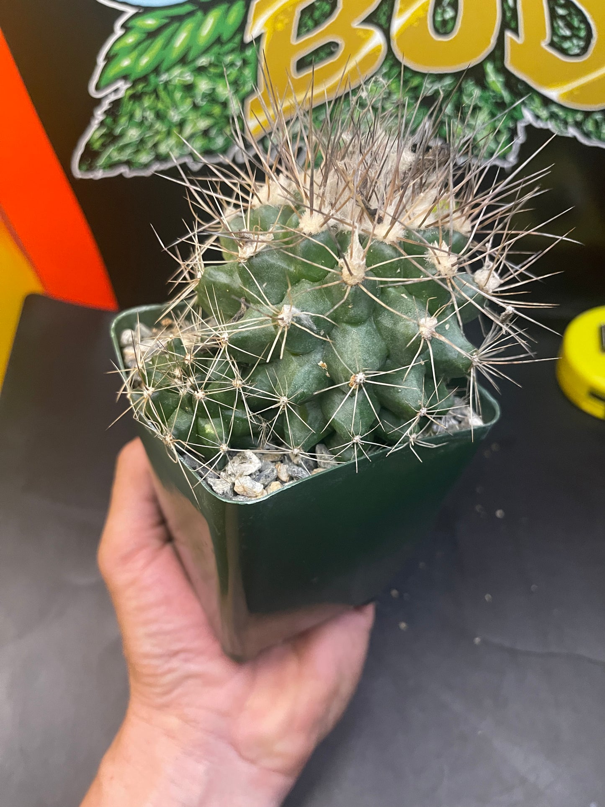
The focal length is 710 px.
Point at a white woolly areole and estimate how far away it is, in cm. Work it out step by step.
Position in the image: (353, 262)
Edge pixels: (351, 285), (356, 227)
Span in the image = √((356 − 351)² + (285 − 227)²) = 58 px
Actual span ≈ 1.5 cm
Distance from the camera = focal length × actual span / span in the image = 710 × 1.5 / 58 = 18.4 cm
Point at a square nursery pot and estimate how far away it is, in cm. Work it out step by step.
Position in the image: (302, 529)
Edge pixels: (176, 548), (437, 509)
Span in the image = √((437 − 176)² + (548 − 509)²) = 264 px
Actual span ≈ 8.9 cm
Distance from the camera = focal length × actual span / span in the image = 710 × 8.9 / 264 = 23.9 cm
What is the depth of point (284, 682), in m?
0.315
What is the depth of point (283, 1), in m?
0.329
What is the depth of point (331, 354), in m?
0.202
